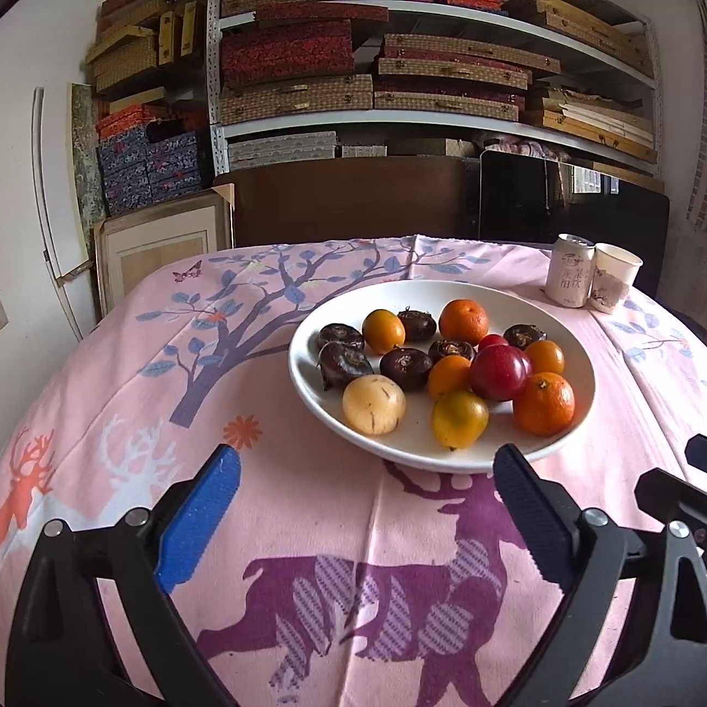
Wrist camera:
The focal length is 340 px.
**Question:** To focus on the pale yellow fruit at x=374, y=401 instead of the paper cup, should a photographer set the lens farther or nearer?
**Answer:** Nearer

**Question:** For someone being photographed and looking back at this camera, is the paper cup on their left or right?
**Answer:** Left

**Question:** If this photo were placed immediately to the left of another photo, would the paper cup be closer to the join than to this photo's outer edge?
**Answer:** Yes

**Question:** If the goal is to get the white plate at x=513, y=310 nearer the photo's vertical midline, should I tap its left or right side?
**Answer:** Right

